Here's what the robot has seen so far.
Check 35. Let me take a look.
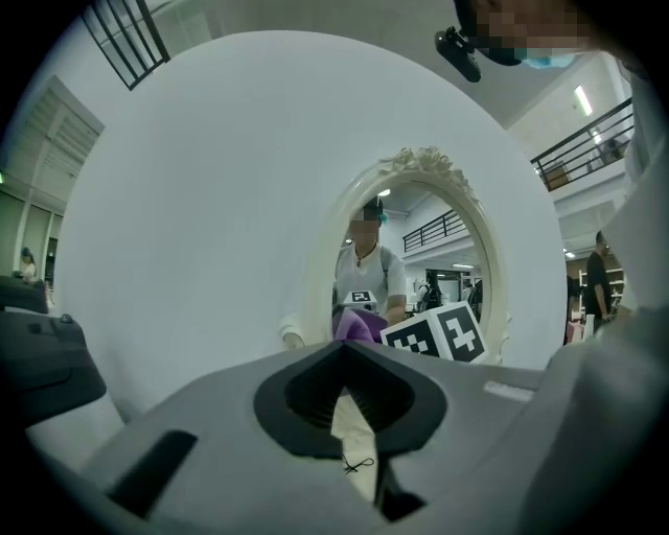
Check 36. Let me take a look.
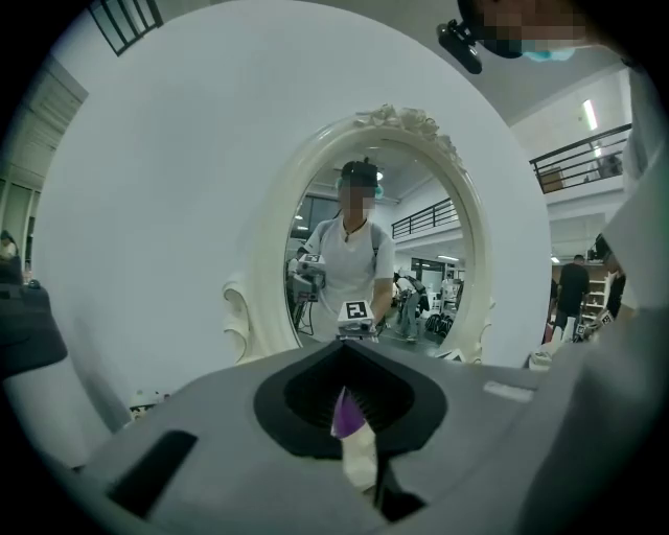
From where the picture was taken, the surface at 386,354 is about 8.4 cm away.
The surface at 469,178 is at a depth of 30.6 cm.
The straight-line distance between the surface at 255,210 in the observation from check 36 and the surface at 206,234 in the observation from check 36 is 8.9 cm.
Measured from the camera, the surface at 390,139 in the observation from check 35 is 33.8 cm away.
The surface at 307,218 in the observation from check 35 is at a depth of 28.4 cm.
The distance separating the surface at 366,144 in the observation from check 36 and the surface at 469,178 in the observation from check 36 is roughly 28.3 cm.
